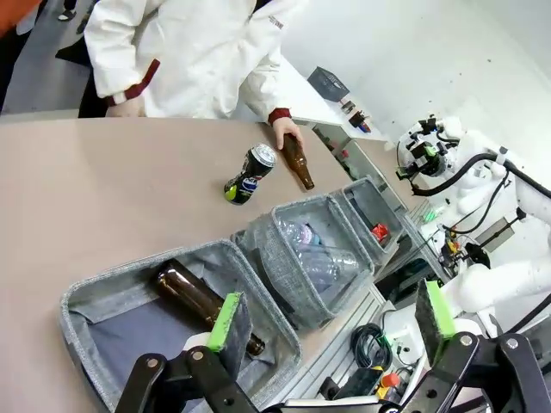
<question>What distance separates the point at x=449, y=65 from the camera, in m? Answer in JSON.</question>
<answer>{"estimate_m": 2.842}</answer>
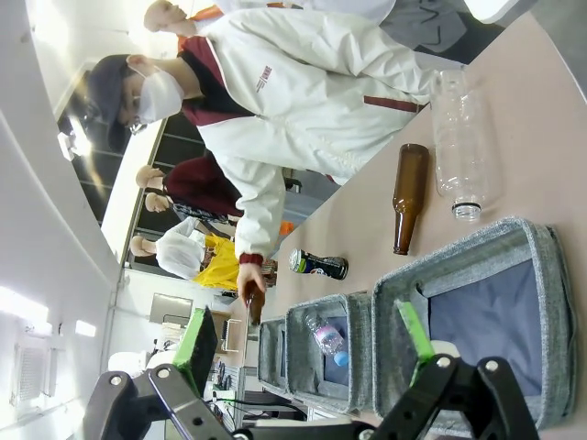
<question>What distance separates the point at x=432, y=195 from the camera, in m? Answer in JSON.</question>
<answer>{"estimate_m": 0.537}</answer>
